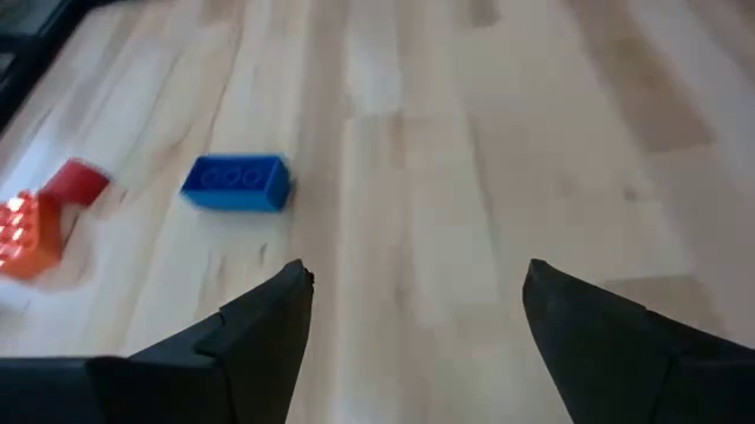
Operator: Seen from the reverse side of a transparent slide of this photo, which side of the orange block at (30, 212) is the blue brick at (234, 181) on: right or left?
Robot: Left
Operator: A vertical line sweeps across the photo from left to right. Which does it reach last, the blue brick at (234, 181) or the orange block at (30, 212)?
Robot: The blue brick
